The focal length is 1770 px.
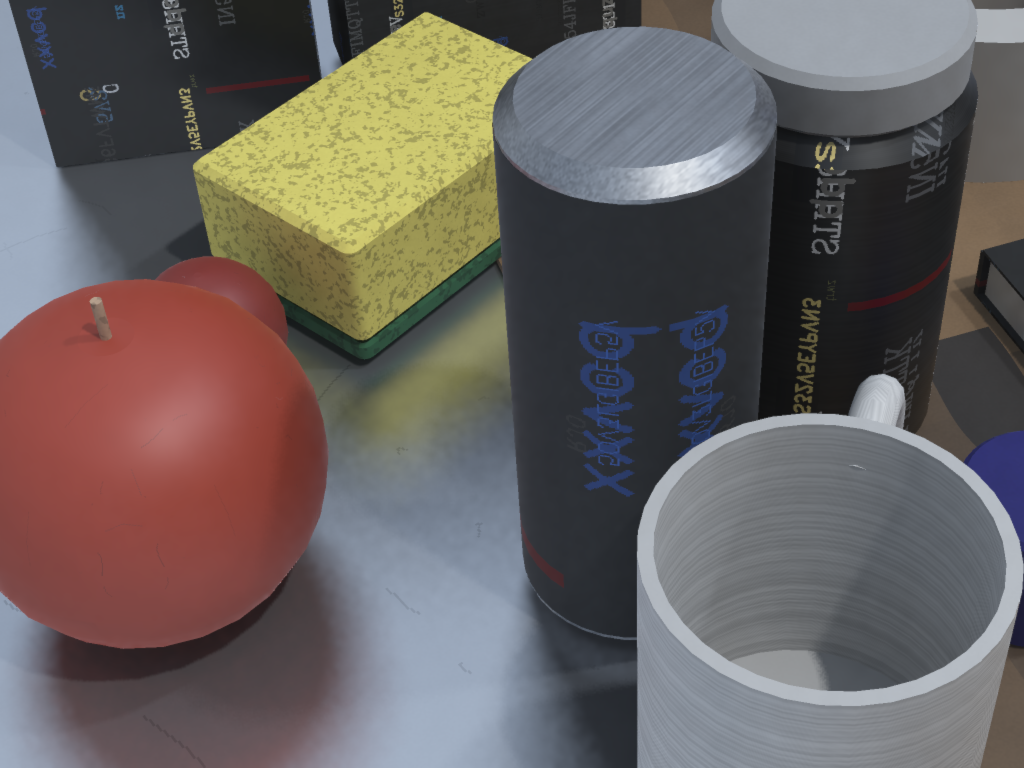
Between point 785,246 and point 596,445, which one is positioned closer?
point 596,445

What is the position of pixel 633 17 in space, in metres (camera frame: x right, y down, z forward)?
(0.039, -0.117, 0.564)

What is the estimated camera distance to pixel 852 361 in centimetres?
40.4

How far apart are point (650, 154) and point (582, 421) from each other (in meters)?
0.063

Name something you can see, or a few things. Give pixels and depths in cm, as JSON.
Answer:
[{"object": "sponge", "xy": [369, 185], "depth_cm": 46.5}, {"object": "can", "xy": [626, 289], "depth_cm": 32.6}]

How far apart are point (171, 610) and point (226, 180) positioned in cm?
14.0

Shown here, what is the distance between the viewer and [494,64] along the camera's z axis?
1.648 feet

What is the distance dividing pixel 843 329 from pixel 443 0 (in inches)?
7.95

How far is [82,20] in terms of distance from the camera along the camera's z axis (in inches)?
20.24

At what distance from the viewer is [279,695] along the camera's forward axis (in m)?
0.401

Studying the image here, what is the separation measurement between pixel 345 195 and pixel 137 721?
0.482 ft

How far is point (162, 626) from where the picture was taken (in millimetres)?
380

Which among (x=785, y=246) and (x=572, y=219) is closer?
(x=572, y=219)

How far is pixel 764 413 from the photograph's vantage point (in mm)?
421

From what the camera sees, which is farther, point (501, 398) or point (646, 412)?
point (501, 398)

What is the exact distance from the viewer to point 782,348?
40.4 centimetres

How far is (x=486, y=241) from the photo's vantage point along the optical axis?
493 millimetres

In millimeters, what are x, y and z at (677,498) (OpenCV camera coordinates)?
(32, 22, 339)
